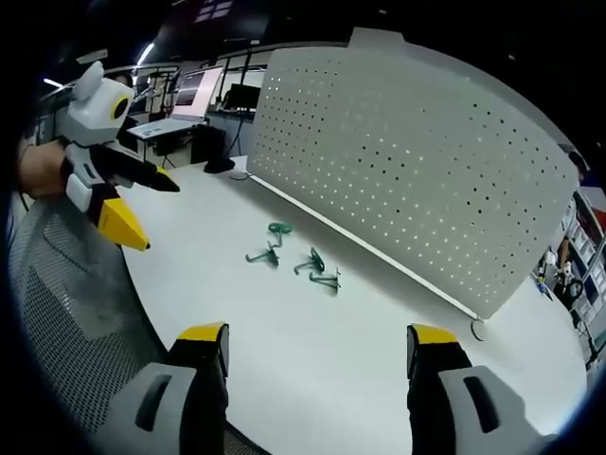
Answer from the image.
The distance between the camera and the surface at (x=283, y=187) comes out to 47.6 cm.
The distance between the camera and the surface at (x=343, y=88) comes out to 30.4 cm.
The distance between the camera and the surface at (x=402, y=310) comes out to 28.0 cm.
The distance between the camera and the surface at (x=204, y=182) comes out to 45.2 cm.
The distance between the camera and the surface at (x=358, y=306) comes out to 27.1 cm.
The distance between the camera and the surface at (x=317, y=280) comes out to 29.2 cm.
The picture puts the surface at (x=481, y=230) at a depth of 25.0 cm.
